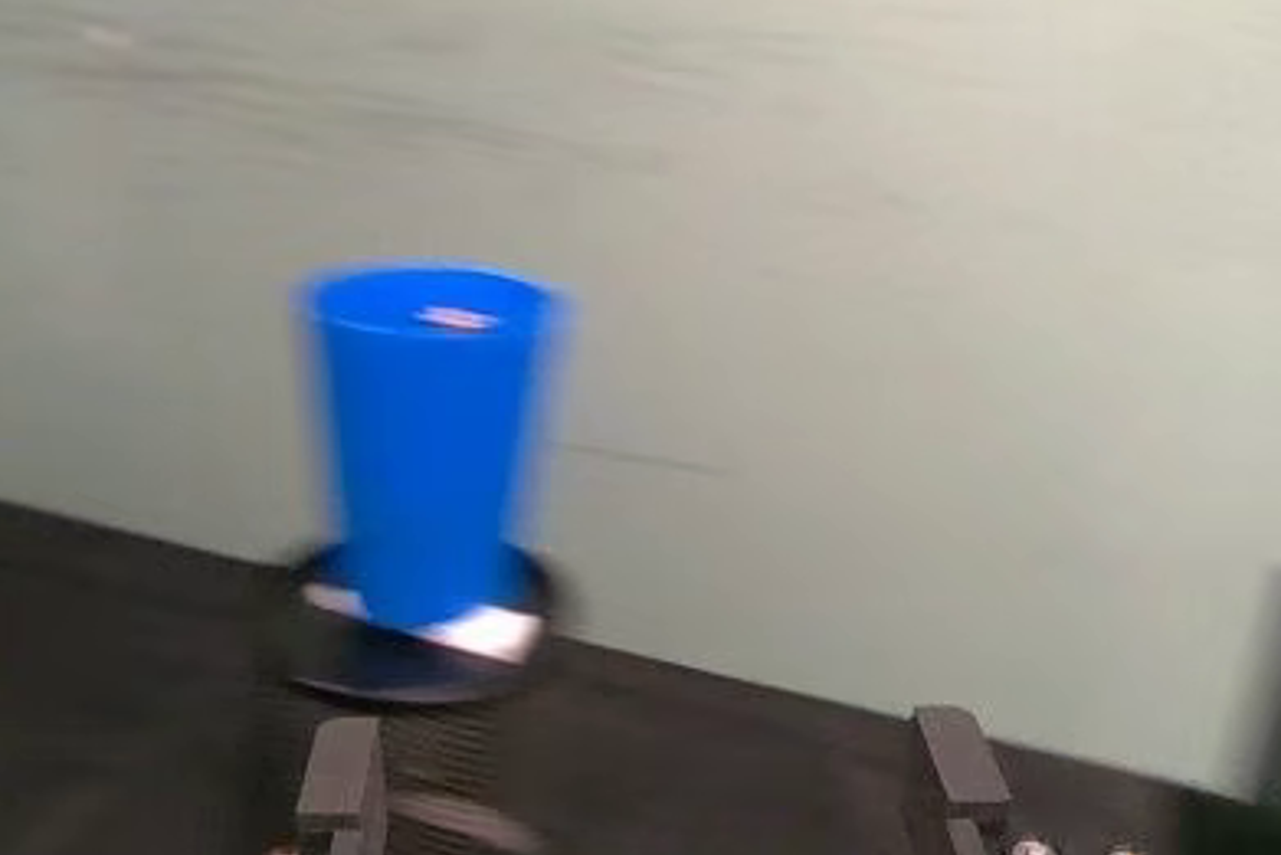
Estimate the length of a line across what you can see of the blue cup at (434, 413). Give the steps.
Physical size ≈ 9.3 cm
Edges: (434, 266), (434, 624)
Size in pixels = 624 - 266 = 358 px
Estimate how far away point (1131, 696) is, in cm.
74.4
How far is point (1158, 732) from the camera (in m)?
0.745
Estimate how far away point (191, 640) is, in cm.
49.6
